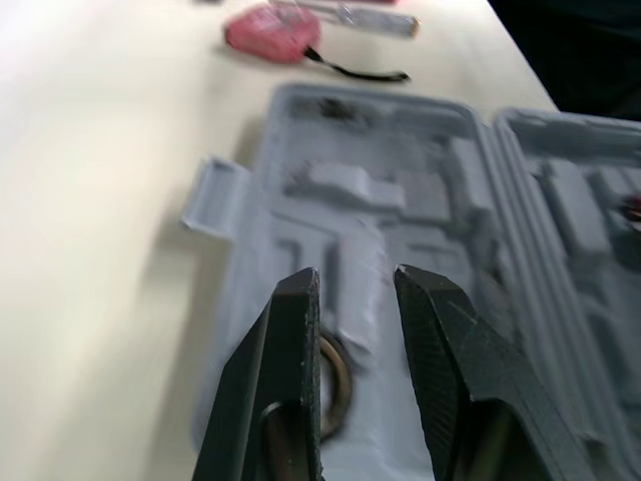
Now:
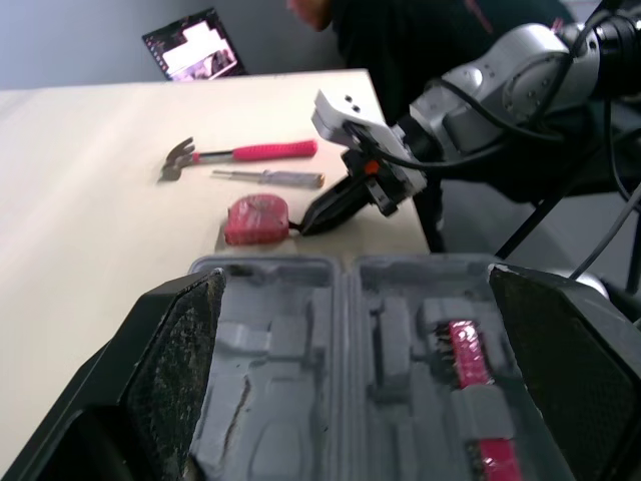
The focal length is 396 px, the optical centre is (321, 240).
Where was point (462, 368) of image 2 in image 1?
out of view
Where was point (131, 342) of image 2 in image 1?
on the gripper
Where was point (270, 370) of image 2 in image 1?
[406, 234]
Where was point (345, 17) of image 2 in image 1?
out of view
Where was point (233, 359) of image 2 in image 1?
[352, 213]
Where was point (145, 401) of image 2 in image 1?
on the gripper
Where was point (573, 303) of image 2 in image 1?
on the gripper
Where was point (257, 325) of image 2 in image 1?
[378, 175]
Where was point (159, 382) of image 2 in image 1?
on the gripper
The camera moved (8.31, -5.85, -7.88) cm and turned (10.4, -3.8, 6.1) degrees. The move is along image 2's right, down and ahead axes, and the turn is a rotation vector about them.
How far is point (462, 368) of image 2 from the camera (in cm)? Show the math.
Match in image 1: out of view, so can't triangulate
Estimated depth ≈ 23.0 cm
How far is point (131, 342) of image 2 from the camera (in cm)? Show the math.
Match in image 1: it moves with the camera, so can't triangulate
Estimated depth ≈ 6.3 cm
